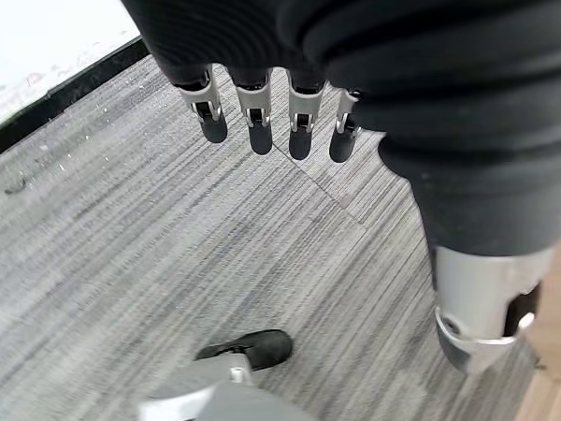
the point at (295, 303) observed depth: 595 millimetres
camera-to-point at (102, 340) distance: 513 millimetres
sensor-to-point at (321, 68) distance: 65 millimetres
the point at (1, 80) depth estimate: 503 millimetres
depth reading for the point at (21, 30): 480 millimetres
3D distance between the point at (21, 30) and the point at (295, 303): 667 millimetres
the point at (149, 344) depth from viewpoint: 525 millimetres
